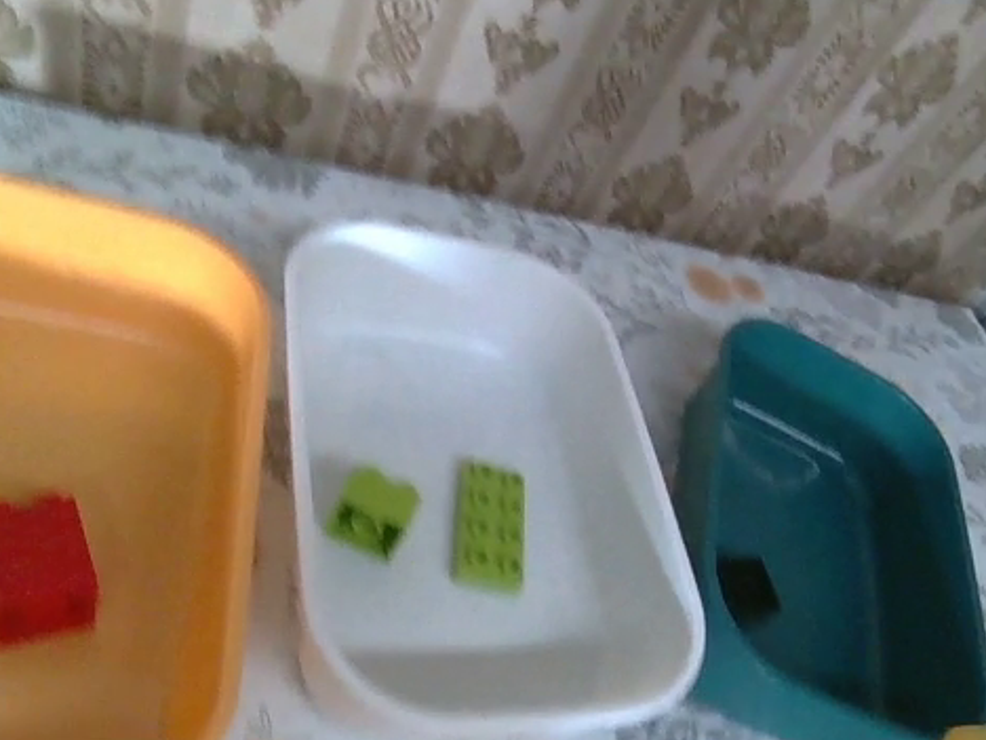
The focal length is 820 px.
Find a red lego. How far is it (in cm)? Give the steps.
Position in the image: (38, 576)
Edges: (24, 504), (49, 632)
Span in the image = √((49 - 24)² + (632 - 504)²) = 130 px
Real span ≈ 4.5 cm
Depth = focal length × real span / span in the image = 820 × 4.5 / 130 = 28.4 cm
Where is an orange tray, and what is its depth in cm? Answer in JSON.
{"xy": [57, 340], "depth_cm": 35.1}
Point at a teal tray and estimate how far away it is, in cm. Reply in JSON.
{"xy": [816, 492], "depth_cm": 52.4}
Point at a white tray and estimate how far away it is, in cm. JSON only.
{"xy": [441, 351], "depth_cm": 44.5}
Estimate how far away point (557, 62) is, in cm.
49.7
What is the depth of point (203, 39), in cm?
43.7
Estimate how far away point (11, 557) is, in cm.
26.8
